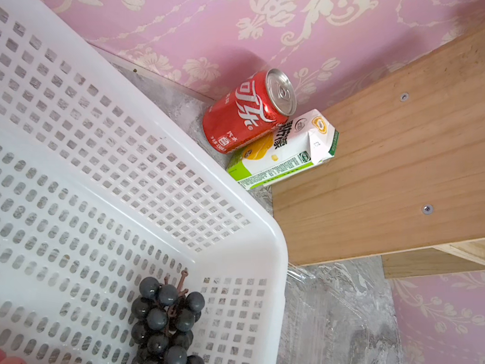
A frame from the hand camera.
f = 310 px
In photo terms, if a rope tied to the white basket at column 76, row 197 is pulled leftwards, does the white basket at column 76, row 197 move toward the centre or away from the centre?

away from the centre

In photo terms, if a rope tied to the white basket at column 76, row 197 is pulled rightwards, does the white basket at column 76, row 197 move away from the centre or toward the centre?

toward the centre

